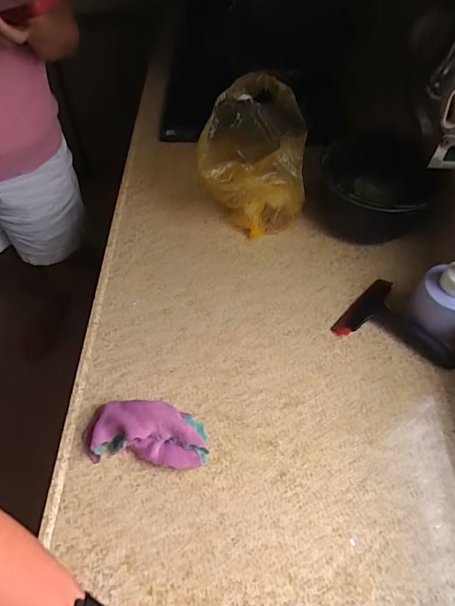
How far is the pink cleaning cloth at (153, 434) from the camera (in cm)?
56.9
